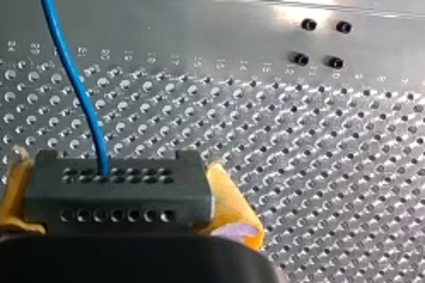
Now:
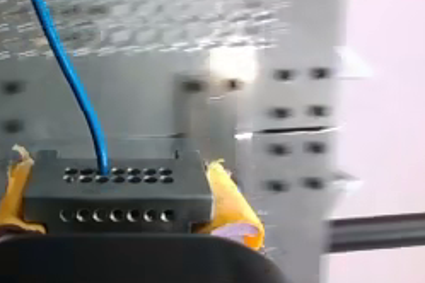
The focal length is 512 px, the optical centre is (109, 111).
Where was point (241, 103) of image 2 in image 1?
out of view
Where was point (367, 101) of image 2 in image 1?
out of view
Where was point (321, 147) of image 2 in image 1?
out of view
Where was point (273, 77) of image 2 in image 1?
out of view
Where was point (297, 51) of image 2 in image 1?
out of view
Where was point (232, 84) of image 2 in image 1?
out of view
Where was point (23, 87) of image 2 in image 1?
out of view
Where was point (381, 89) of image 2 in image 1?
out of view
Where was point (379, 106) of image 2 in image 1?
out of view
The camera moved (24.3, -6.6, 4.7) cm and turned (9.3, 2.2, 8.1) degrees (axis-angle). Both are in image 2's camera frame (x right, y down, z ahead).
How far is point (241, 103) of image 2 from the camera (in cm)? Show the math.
In image 1: out of view, so can't triangulate
Estimated depth ≈ 40.5 cm
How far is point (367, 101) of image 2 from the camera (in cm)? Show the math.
In image 1: out of view, so can't triangulate
Estimated depth ≈ 43.2 cm
